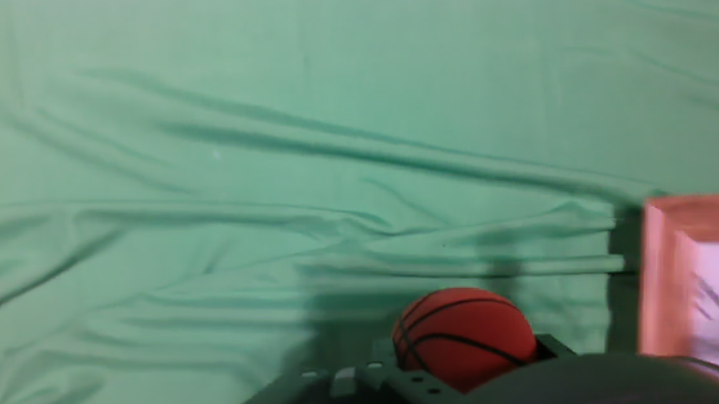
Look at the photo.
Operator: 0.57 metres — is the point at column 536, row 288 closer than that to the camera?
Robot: Yes.
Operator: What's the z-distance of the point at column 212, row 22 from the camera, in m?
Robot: 0.396 metres.
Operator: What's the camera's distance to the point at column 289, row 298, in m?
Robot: 0.392 metres.
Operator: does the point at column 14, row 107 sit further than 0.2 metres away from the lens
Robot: Yes.
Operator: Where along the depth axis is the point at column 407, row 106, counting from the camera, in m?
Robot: 0.413 metres.
